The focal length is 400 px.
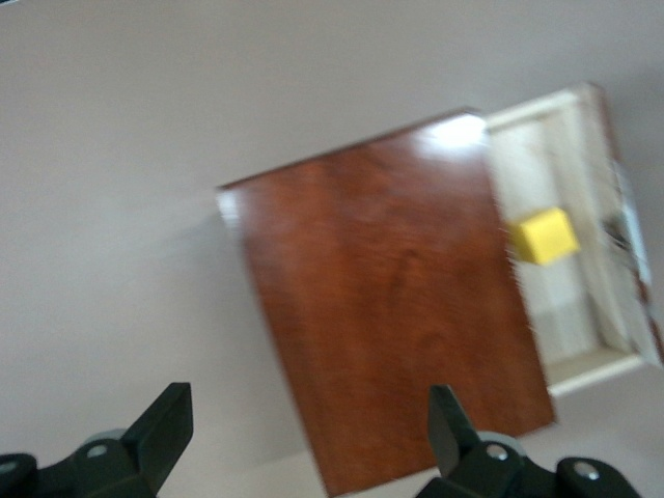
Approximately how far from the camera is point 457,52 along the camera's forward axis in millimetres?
586

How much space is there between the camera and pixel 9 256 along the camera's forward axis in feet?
1.945

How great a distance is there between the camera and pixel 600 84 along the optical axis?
1.963ft

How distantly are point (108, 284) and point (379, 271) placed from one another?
1.434 ft

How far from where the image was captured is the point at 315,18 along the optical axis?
22.59 inches

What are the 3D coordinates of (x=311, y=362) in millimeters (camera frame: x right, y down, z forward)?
(-24, 110, 406)

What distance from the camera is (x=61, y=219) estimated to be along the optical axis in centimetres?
59.0

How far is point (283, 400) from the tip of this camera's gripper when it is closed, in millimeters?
501

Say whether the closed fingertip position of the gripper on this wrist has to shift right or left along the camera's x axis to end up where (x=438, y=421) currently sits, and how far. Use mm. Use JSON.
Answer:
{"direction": "right", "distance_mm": 45}

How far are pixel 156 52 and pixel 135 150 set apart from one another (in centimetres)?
14.3

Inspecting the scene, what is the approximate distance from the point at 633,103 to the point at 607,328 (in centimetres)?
35.4

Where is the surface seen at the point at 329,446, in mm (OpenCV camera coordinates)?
(-6, 201, 417)

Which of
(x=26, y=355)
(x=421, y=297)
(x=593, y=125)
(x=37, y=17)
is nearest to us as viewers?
(x=421, y=297)

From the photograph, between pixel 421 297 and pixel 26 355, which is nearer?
pixel 421 297

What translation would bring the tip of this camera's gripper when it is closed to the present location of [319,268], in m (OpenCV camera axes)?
(-0.006, -0.048, 0.232)

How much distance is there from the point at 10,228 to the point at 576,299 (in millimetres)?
801

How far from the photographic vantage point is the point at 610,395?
2.127 feet

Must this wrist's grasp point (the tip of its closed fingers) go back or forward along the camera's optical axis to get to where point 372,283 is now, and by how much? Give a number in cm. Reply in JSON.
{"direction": "forward", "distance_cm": 23.5}

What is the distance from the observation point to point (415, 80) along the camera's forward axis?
58.8 cm

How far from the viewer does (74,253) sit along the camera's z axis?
23.45 inches

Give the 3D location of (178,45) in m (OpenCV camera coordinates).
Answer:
(-0.224, -0.298, 0.571)

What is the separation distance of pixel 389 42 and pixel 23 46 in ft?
1.703

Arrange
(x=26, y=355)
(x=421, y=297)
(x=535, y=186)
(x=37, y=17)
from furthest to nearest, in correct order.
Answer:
(x=26, y=355) → (x=37, y=17) → (x=535, y=186) → (x=421, y=297)

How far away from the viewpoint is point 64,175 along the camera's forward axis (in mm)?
584

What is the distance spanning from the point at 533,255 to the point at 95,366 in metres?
0.641

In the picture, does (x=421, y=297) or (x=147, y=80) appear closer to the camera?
(x=421, y=297)

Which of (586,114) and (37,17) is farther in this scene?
(37,17)
